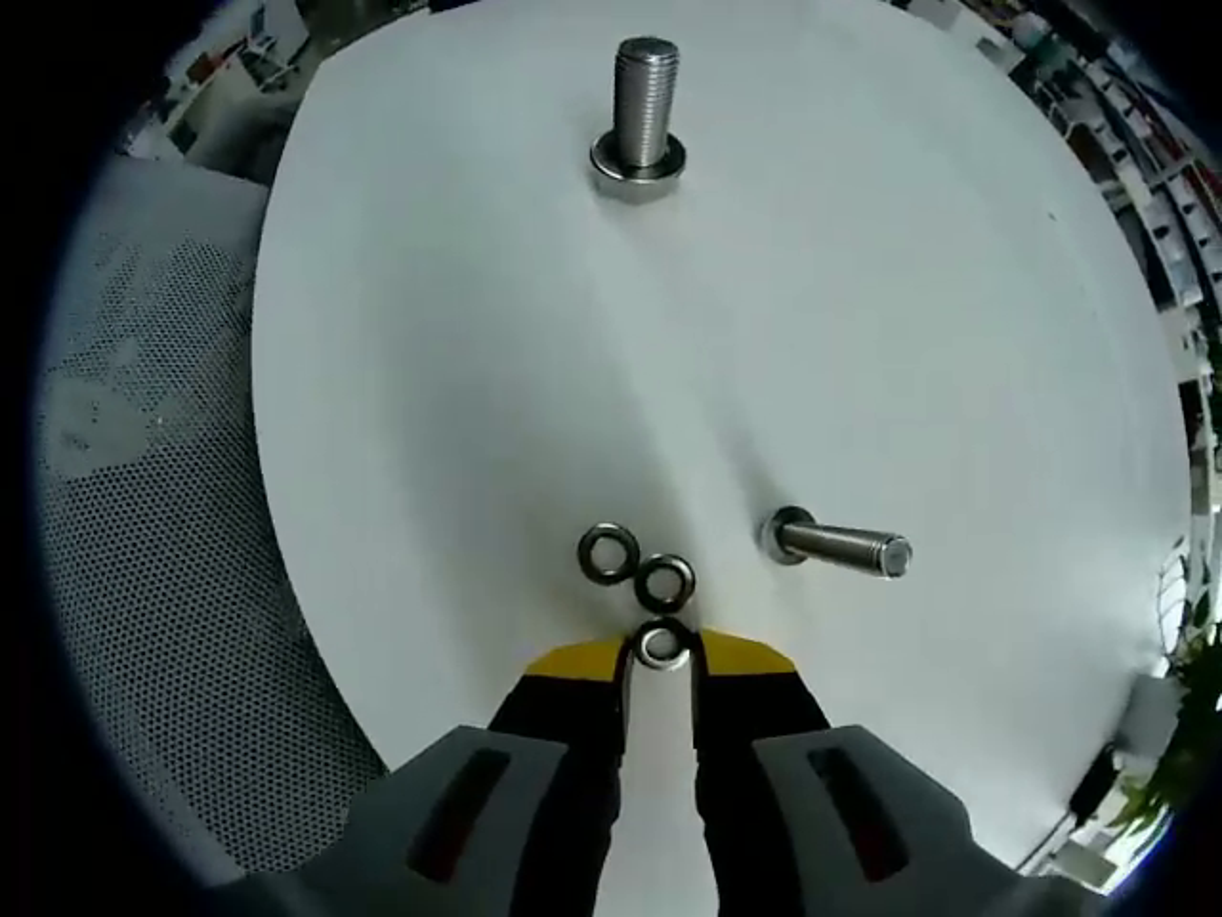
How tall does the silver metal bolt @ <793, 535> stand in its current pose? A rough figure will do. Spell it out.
six centimetres
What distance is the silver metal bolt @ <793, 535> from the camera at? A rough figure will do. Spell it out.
eleven centimetres
